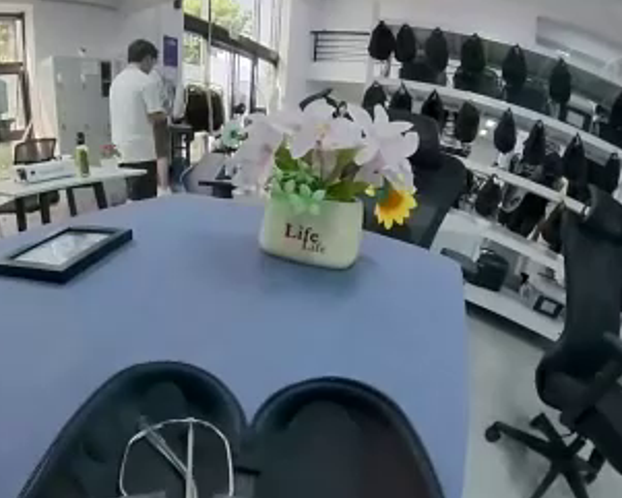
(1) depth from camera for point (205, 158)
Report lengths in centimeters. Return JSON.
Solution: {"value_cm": 203.6}
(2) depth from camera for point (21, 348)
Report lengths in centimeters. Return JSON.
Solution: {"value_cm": 14.9}
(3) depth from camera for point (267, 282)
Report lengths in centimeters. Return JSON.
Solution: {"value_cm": 32.6}
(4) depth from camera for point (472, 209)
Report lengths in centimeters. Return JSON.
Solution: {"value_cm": 248.1}
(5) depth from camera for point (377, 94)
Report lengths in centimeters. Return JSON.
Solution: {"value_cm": 229.0}
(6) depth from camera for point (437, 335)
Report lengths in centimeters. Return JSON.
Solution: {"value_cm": 29.3}
